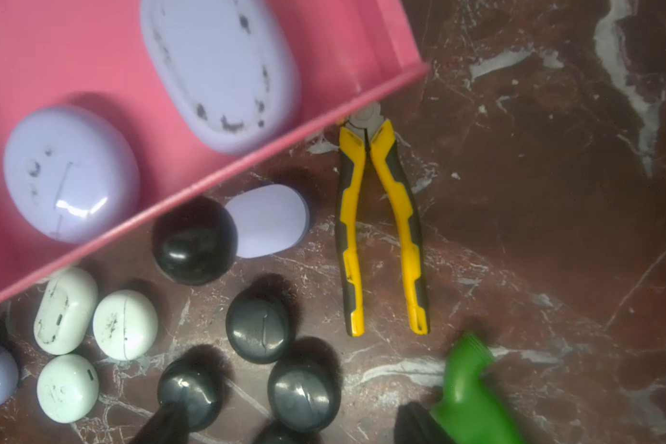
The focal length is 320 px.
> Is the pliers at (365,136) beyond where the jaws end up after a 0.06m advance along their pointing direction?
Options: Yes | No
Yes
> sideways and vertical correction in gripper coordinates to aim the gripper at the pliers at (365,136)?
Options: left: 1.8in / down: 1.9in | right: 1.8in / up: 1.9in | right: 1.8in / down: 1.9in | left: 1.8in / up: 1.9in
right: 1.8in / up: 1.9in
